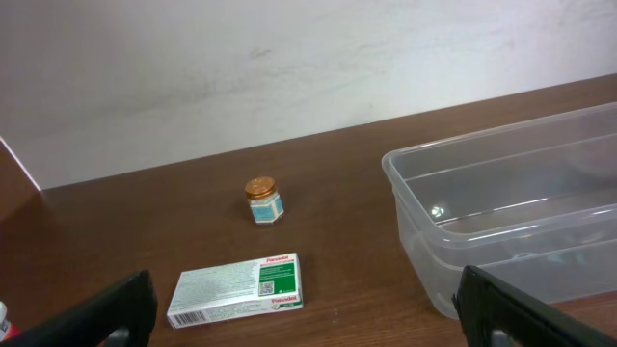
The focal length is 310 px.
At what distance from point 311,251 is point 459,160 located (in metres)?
0.181

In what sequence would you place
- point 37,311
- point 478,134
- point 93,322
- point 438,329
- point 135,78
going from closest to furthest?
point 93,322, point 438,329, point 478,134, point 37,311, point 135,78

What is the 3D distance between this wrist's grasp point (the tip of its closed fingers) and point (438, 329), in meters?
0.209

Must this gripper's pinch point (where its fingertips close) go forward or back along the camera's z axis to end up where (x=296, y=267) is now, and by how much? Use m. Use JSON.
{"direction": "forward", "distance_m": 0.207}

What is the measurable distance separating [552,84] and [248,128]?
0.609 metres

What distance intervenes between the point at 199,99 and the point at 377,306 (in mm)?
490

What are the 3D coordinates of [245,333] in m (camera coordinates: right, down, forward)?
(-0.058, 0.143, 0.280)

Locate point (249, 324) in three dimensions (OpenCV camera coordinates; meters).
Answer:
(-0.056, 0.138, 0.287)

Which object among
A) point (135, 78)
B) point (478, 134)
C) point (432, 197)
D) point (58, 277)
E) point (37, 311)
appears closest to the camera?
point (478, 134)

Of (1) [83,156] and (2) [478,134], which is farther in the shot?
(1) [83,156]

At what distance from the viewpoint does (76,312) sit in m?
0.067

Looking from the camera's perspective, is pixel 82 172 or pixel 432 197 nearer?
pixel 432 197

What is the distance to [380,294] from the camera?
0.947ft

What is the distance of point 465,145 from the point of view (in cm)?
28.9

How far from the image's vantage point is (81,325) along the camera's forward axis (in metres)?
0.065

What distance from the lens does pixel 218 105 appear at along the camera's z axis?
601mm

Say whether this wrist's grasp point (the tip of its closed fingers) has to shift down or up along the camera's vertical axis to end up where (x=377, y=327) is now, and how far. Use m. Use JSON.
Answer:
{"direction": "down", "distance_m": 0.095}

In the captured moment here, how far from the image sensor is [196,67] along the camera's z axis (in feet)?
1.859

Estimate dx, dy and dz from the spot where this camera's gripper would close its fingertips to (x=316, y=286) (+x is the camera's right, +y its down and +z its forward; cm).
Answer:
(0.8, 7.7, 21.4)

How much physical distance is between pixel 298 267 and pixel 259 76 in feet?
1.291

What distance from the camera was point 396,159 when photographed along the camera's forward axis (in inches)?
11.10

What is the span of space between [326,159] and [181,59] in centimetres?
31.6

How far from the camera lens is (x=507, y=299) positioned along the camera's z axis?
7.3cm

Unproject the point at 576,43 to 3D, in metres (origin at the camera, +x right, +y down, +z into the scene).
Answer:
(0.495, -0.243, 0.575)

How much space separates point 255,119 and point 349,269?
389 millimetres

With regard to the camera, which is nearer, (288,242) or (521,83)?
(288,242)

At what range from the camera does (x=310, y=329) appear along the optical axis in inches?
10.72
